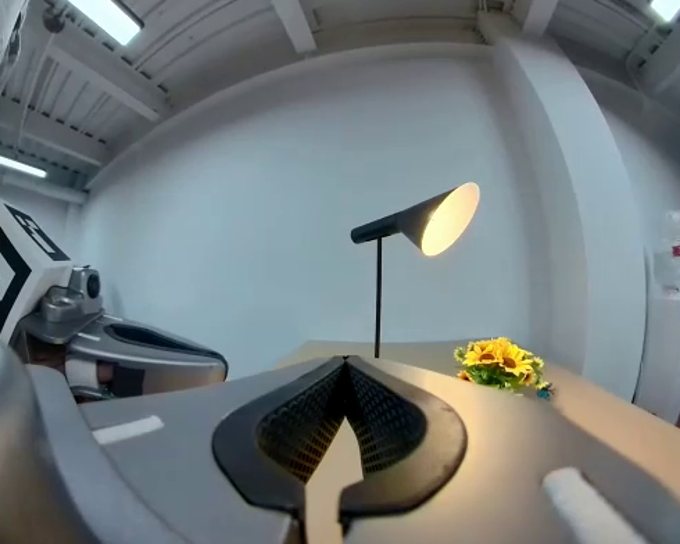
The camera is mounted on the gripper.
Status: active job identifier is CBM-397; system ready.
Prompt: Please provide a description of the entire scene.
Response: A gripper with dark, textured fingertips extends over a table in a white-walled room with exposed ceiling beams. A black lamp with a cone-shaped shade is switched on, and a bunch of yellow flowers rests to its right. Another gripper-like device with a black-and-white marker is visible at the left.

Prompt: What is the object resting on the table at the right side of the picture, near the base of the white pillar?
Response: A bunch of yellow flowers

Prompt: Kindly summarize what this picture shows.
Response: The picture shows a wide-angle view from a gripper facing a lit black lamp and a bunch of yellow flowers on a table against a white wall.

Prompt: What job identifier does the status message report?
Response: The reported job identifier is CBM-397.

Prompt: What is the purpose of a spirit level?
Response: A spirit level is used to check whether a surface is perfectly horizontal or vertical.

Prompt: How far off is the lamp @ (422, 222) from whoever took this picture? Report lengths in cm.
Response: 31.6

